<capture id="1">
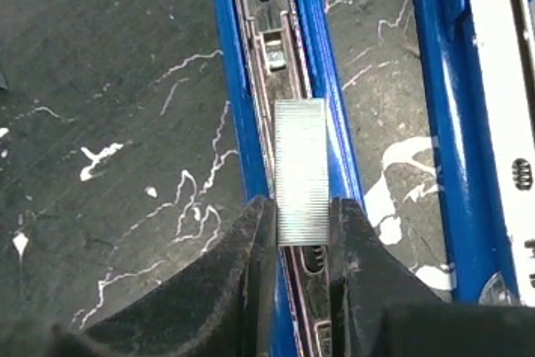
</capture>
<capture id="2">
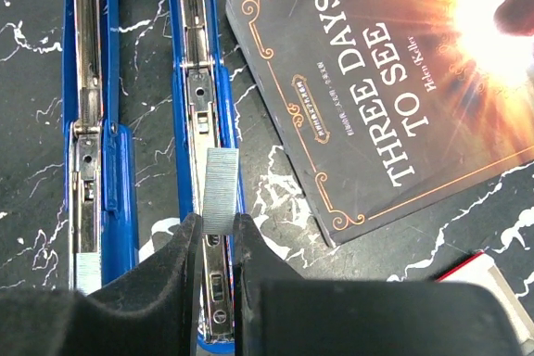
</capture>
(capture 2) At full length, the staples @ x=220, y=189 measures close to three centimetres.
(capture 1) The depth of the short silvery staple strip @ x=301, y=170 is fifteen centimetres.
